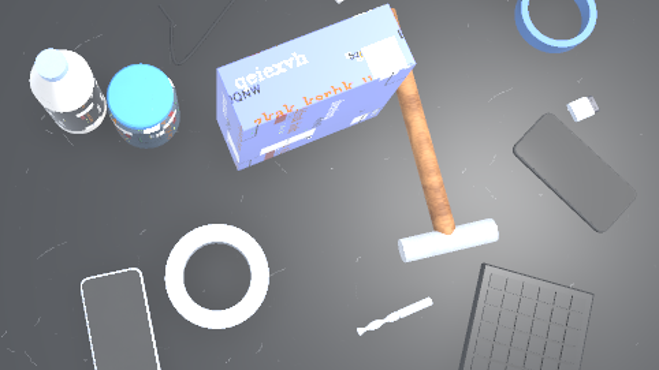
[request] how far is it the bottle near column 67, row 90 to the hammer near column 434, row 189
I need it in cm.
[reply] 42.2
[request] Quick one: depth of the bottle near column 67, row 90 in cm?
[reply] 83.7
[request] What's nearer the camera in this picture, the spot at column 321, row 10 or the spot at column 59, row 115?
[reply] spot at column 59, row 115
[request] How far back from the lens is the hammer near column 434, row 189 in cm?
[reply] 98.9
[request] The spot at column 594, row 12 — depth in cm?
[reply] 105.1
[request] What's the spatial distance between the spot at column 594, row 12 and the spot at column 59, row 115 in cm?
[reply] 64.1
[request] Let me know whether the spot at column 527, row 335 is farther from the camera than 150 cm.
[reply] no
